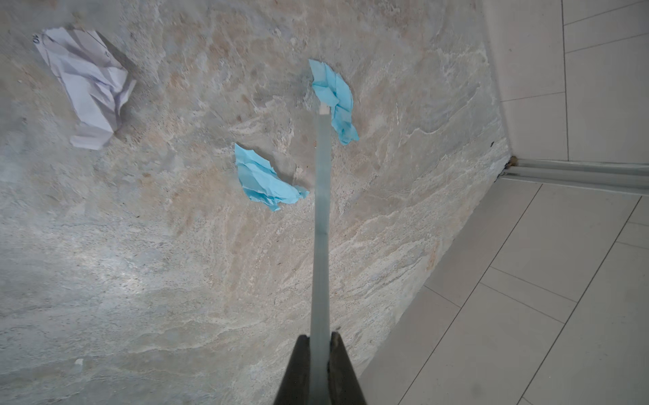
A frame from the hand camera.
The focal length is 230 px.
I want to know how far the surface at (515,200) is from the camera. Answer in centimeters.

About 48.9 centimetres.

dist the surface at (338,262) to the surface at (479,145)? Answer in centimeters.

About 33.4 centimetres.

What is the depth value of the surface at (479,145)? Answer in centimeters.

About 41.1 centimetres.

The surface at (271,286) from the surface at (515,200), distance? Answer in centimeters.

About 54.2 centimetres.

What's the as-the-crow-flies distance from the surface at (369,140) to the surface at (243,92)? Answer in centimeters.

About 16.2 centimetres.

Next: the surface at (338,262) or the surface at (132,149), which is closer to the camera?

The surface at (132,149).

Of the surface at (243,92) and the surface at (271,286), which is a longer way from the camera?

The surface at (271,286).

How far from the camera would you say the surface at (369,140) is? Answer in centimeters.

About 29.6 centimetres.

